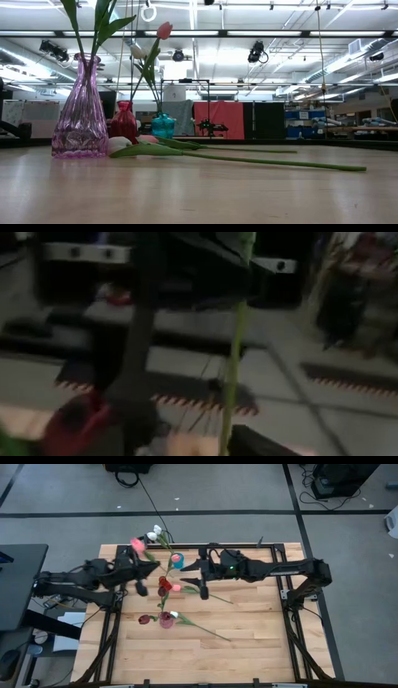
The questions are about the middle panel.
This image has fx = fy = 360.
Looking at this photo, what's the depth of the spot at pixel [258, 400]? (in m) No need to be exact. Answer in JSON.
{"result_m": 2.8}
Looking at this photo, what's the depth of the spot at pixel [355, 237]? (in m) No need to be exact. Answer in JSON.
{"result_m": 4.9}
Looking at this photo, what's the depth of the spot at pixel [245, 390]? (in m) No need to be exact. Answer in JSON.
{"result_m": 2.9}
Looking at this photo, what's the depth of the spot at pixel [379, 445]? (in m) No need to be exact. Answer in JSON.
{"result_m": 2.5}
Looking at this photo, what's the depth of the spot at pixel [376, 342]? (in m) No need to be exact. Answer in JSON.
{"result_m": 4.5}
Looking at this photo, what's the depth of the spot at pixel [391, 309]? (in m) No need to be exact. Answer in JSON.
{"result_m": 4.7}
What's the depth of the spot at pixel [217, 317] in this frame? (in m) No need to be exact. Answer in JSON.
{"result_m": 1.0}
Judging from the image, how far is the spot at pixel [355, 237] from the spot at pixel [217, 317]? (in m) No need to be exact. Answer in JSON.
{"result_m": 4.5}
